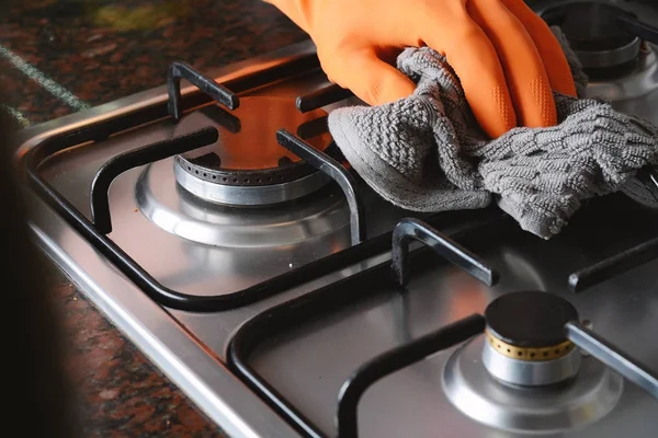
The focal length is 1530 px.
- please estimate depth for the gas burner seen at [236, 219]
No need to be exact. Don't use digits.
- Ninety-five centimetres.
- How far away from the viewer does the burner cap seen at [252, 152] sit? No need to be exact. Don't use digits.
- Ninety-eight centimetres.
- Give an estimate of the distance between the burner cap seen at [252, 152] and the gas burner seen at [236, 219]. No need to be exact. Don't use digits.
- Five centimetres.
- How far off is the black burner cap seen at [530, 319] from whoever took this picture? No need to be exact. Don't use digits.
- Eighty centimetres.
- Please report the distance between the lens and point [69, 73]. No need to be exact. Don't use digits.
- One hundred fifteen centimetres.
